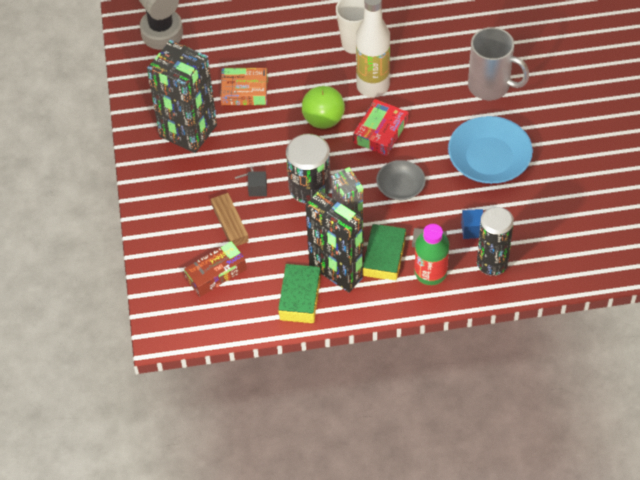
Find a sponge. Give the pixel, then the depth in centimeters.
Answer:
(384, 252), 262.4 centimeters

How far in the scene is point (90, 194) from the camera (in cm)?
353.6

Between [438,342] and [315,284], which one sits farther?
[438,342]

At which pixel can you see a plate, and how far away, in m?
(490, 149), 2.769 m

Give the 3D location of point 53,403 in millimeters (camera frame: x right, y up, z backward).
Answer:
(-554, -340, -3243)

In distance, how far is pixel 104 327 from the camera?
3341 mm

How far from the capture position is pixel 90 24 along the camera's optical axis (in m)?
3.819

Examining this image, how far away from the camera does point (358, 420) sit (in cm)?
320.1

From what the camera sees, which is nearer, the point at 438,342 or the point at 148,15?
the point at 148,15

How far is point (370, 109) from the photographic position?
9.171ft

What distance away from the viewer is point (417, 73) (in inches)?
113.19

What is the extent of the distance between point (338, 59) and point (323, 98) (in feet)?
0.545

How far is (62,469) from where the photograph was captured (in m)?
3.159

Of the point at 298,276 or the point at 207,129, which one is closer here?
the point at 298,276

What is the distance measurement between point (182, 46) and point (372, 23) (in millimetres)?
330

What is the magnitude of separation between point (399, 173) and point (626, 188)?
39.6cm

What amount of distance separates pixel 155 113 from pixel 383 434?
863 mm

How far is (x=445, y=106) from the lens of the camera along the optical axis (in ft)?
9.286

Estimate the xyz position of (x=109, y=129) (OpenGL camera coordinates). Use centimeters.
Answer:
(-49.1, 25.8, -363.8)
